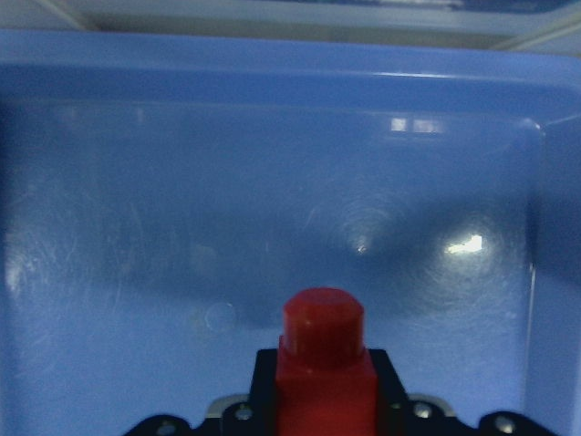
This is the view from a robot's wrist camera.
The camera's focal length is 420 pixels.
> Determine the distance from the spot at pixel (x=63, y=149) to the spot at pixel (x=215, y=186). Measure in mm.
76 millimeters
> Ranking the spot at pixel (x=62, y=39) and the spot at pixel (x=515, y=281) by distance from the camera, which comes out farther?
the spot at pixel (x=515, y=281)
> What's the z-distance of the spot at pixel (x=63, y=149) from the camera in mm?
209 millimeters
